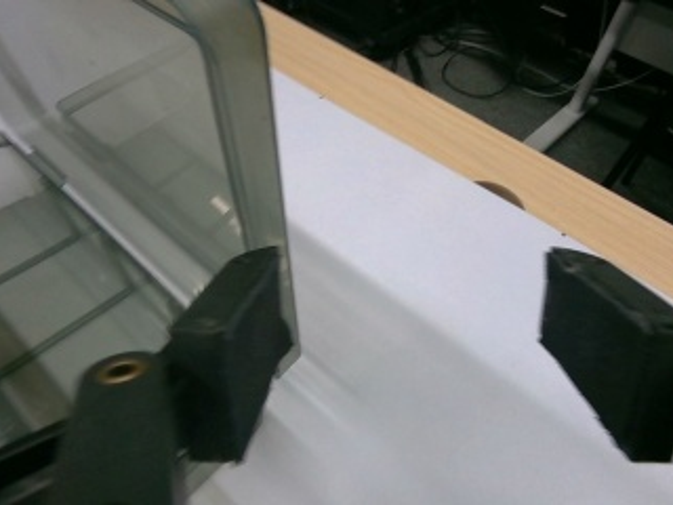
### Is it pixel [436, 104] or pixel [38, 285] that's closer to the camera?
pixel [38, 285]

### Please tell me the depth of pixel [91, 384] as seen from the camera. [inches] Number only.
2.5

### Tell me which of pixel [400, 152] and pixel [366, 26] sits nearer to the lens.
pixel [400, 152]

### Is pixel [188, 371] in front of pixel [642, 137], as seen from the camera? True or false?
true

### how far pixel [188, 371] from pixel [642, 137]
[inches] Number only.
41.4

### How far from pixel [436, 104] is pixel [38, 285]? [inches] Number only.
12.3

